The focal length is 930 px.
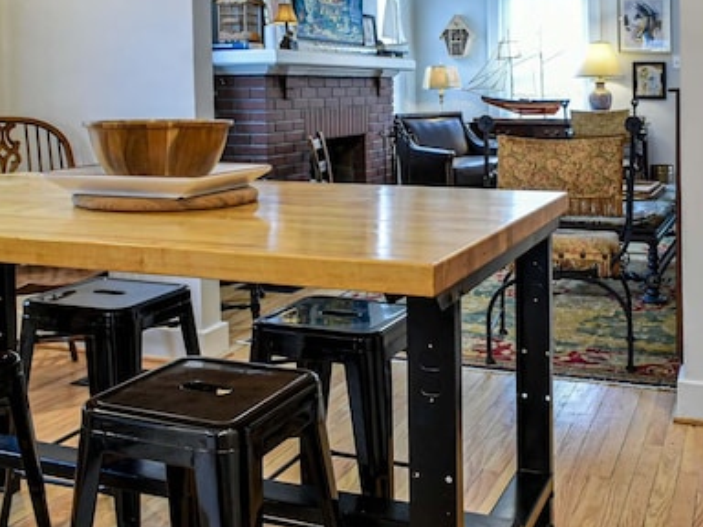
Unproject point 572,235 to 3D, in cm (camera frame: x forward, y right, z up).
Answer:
(367, 89, 11)

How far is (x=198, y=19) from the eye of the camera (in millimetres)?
3611

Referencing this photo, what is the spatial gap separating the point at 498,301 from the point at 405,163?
220 cm

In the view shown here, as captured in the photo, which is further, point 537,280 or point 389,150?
point 389,150

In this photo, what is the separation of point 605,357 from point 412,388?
101 inches

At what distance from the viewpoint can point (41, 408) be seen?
3.21 m

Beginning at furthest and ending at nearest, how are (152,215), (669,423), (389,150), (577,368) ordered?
(389,150) > (577,368) > (669,423) > (152,215)

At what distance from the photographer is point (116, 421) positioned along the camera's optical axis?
4.68 feet

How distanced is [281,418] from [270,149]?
4265 millimetres

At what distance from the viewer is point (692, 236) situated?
111 inches

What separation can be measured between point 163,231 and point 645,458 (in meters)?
1.79

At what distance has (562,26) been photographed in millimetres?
8487

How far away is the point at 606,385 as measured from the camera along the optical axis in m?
3.35

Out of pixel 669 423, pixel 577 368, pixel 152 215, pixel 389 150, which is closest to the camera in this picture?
pixel 152 215

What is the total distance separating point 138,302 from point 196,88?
1666 millimetres

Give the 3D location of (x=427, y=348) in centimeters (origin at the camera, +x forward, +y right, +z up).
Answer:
(130, 11, -12)

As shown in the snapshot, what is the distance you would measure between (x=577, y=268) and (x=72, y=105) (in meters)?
2.13

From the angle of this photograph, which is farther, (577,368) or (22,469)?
(577,368)

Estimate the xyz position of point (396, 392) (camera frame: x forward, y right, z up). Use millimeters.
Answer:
(3393, 165, -470)

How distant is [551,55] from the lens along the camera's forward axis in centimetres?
856

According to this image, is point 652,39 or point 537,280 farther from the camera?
point 652,39

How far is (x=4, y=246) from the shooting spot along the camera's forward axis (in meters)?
1.41

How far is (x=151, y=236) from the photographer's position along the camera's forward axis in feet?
4.45
